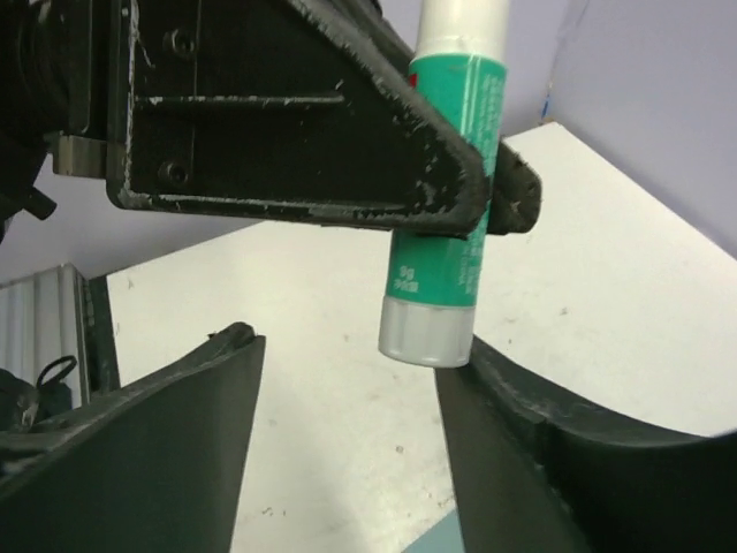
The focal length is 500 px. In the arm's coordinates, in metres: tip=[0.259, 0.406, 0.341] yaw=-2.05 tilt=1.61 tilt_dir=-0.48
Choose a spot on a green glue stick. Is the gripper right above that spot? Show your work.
Green glue stick: pixel (455, 68)
Where the gripper would land: (345, 336)
Offset right in the picture: about 0.027 m
Offset up in the picture: about 0.005 m
Picture right, in the arm's axes = (cos(yaw), sin(yaw)) = (cos(-2.05), sin(-2.05)) = (-0.461, -0.887)
Picture up, in the arm's axes = (-sin(yaw), cos(yaw)) = (0.887, -0.461)
Move = offset right * picture right + offset up * picture up = 0.027 * (-0.461, -0.887) + 0.005 * (0.887, -0.461) = (-0.008, -0.026) m
Target = tip + move = (0.259, 0.406) + (-0.008, -0.026) = (0.251, 0.380) m
Length of the move = sqrt((-0.008)^2 + (-0.026)^2) = 0.027 m
Lined up (within 0.02 m)? 0.027 >= 0.02, so no
